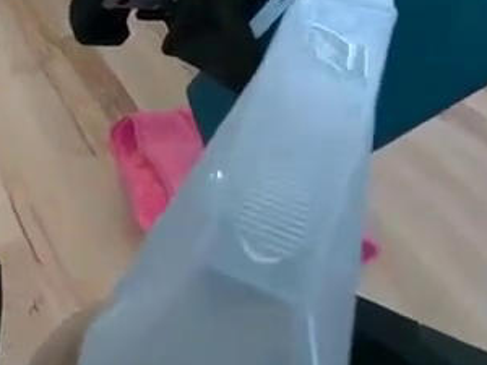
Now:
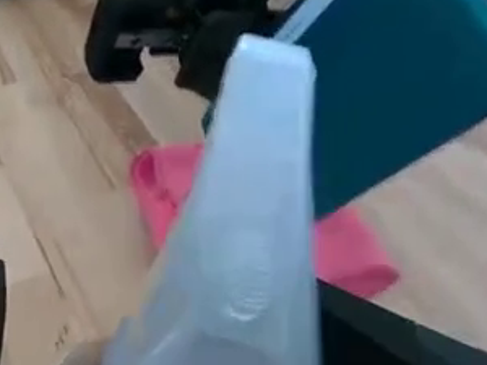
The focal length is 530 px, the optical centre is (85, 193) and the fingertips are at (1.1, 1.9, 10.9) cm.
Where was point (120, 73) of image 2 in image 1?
[106, 37]
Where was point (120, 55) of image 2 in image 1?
[107, 17]
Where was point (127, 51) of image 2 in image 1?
[114, 11]
